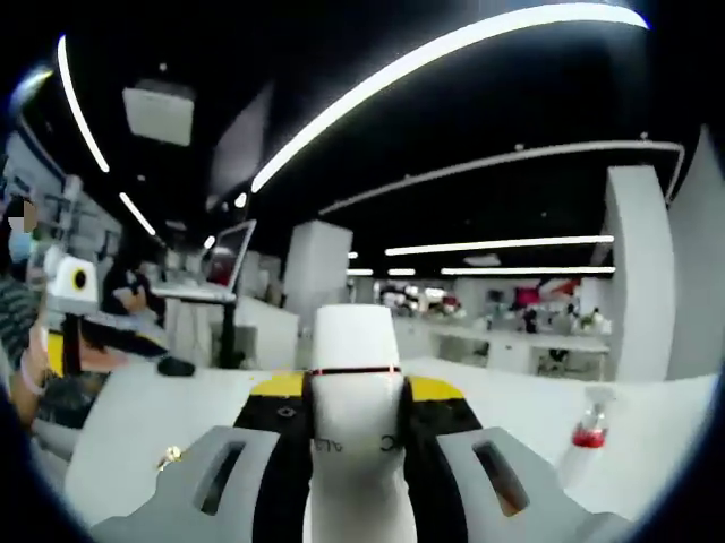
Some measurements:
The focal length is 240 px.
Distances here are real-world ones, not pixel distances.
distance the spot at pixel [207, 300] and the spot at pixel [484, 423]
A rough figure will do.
around 0.8 m
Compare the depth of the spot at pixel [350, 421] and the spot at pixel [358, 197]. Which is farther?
the spot at pixel [358, 197]
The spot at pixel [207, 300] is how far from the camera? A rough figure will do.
around 0.6 m
